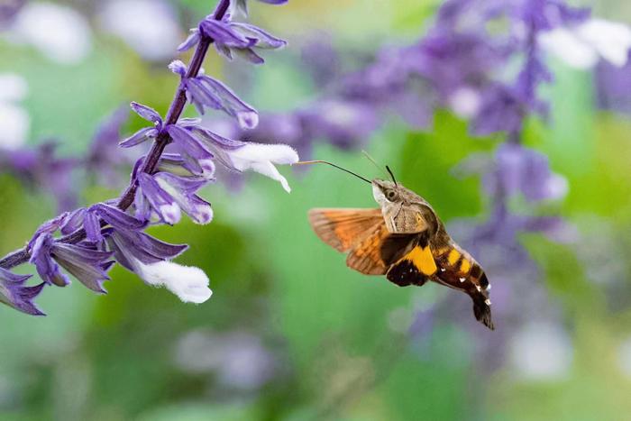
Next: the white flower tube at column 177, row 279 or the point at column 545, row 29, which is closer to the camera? The white flower tube at column 177, row 279, by the look of it.
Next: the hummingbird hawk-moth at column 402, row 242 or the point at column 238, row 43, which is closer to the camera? The point at column 238, row 43, by the look of it.
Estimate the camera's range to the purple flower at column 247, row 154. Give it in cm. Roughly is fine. I'd say 24 centimeters.
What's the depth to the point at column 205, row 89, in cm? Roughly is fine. 23 centimeters from the camera.
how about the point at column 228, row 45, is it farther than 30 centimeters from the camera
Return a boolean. false
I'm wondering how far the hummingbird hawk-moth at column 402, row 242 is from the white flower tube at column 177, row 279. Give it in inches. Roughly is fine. Looks like 2 inches.
